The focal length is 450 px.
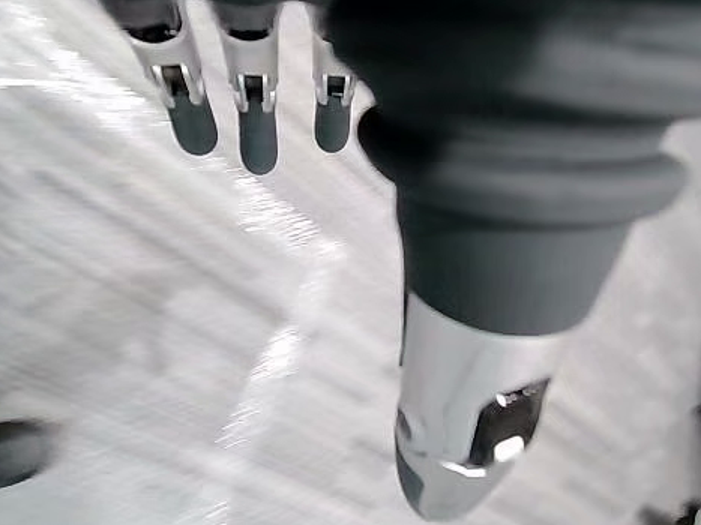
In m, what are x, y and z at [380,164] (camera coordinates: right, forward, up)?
(0.004, 0.065, 0.014)

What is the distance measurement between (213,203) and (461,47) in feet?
1.904

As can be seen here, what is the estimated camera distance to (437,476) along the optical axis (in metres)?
0.094

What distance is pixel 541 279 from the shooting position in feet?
0.209

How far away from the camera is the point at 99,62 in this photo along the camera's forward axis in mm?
515

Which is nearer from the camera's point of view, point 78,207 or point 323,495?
point 78,207

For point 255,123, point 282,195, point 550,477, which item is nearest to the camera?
point 255,123

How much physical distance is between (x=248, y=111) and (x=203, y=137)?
22mm

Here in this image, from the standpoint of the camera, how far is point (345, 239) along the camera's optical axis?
2.329ft

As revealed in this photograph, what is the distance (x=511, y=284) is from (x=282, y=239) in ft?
1.970

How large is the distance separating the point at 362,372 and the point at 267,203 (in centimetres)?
30.9

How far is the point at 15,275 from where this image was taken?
478 millimetres

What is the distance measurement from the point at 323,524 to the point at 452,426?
0.717 meters

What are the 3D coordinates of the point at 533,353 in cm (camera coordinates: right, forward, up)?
(2.8, 7.3, -1.4)

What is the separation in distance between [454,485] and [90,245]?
536 millimetres

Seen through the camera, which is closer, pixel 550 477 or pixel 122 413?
pixel 122 413

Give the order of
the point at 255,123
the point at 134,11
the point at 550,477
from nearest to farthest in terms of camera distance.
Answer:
the point at 134,11 → the point at 255,123 → the point at 550,477

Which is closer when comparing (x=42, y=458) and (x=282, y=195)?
(x=42, y=458)

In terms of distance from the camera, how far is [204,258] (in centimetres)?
59.1

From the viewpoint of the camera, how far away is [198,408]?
1.948 ft

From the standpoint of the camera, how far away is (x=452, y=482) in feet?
0.311

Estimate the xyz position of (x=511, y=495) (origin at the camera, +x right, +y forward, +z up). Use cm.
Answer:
(31.8, 93.6, -46.2)

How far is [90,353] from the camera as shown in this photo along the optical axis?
523mm
